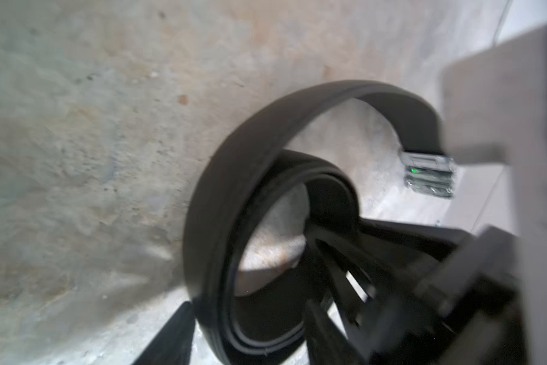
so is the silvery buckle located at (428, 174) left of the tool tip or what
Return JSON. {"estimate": false}
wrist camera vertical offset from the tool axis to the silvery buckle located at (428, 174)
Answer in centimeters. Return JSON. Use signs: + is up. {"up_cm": 1.1}
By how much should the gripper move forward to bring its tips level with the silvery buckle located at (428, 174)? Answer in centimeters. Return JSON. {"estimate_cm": 11.9}
